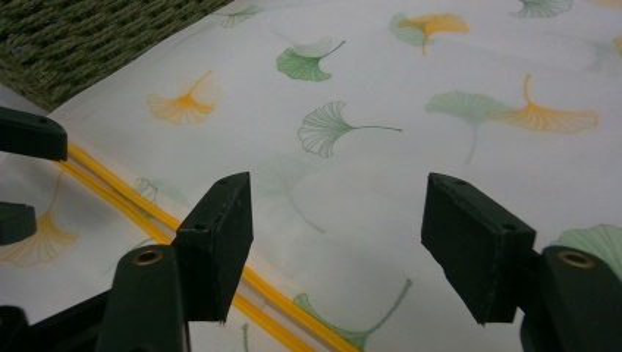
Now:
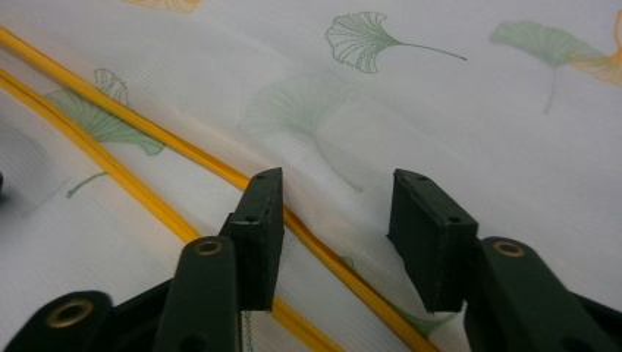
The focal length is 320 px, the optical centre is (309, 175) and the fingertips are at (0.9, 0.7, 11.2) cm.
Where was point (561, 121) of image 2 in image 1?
[480, 167]
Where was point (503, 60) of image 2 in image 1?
[435, 125]
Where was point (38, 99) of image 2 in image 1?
[108, 191]
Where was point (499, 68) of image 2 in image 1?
[432, 132]
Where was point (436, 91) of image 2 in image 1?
[380, 160]
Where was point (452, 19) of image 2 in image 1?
[395, 100]
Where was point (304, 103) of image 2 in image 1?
[281, 180]
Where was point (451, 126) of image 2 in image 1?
[392, 185]
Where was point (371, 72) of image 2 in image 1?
[330, 155]
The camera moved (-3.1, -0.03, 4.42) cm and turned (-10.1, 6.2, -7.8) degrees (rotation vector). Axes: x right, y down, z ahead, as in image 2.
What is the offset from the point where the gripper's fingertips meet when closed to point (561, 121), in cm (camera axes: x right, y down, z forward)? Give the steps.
Match in image 1: (480, 167)
Lens distortion: small
Without the rotation = (480, 167) rotated by (10.1, -6.2, 7.8) degrees = (443, 132)
Shift in x = 443 - 561 = -118 px
Pixels from centre = 443 - 309 = 134 px
Depth = (focal length × move right - pixels from centre × move ahead) / shift = (320 × (-3.1) - 134 × 4.42) / (-118) = (-992 - 592.28) / (-118) = -1584.28 / (-118) = 13.4 cm
Right of the camera = (x - centre x) × depth / focal length = (561 - 309) × 13.4 / 320 = 10.6 cm
Down from the camera = (y - centre y) × depth / focal length = (121 - 175) × 13.4 / 320 = -2.3 cm
From the fingertips = (right, down, depth) - fingertips = (10.6, -2.3, 13.4) - (0.9, 0.7, 11.2) = (9.7, -3.0, 2.2) cm
Between the fingers? no
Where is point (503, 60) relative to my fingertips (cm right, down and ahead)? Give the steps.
Match in image 1: (435, 125)
Lens distortion: small
Without the rotation = (435, 125) rotated by (10.1, -6.2, 7.8) degrees = (410, 84)
Shift in x = 410 - 503 = -93 px
Pixels from centre = 410 - 309 = 101 px
Depth = (focal length × move right - pixels from centre × move ahead) / shift = (320 × (-3.1) - 101 × 4.42) / (-93) = (-992 - 446.42) / (-93) = -1438.42 / (-93) = 15.5 cm
Right of the camera = (x - centre x) × depth / focal length = (503 - 309) × 15.5 / 320 = 9.4 cm
Down from the camera = (y - centre y) × depth / focal length = (60 - 175) × 15.5 / 320 = -5.6 cm
From the fingertips = (right, down, depth) - fingertips = (9.4, -5.6, 15.5) - (0.9, 0.7, 11.2) = (8.5, -6.3, 4.3) cm
Between the fingers? no
